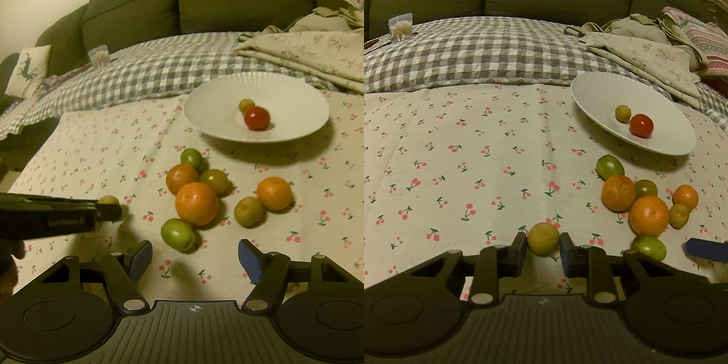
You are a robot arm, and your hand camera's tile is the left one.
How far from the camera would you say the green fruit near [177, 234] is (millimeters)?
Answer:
183 millimeters, roughly.
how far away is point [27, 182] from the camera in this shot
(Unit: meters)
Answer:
Its depth is about 0.380 meters.
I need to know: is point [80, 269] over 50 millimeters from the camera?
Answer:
yep
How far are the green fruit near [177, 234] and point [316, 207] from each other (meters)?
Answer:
The distance is about 0.142 meters.
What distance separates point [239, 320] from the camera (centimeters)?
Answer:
4.8 centimeters from the camera.
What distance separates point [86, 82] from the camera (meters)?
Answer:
I'd estimate 0.507 meters.
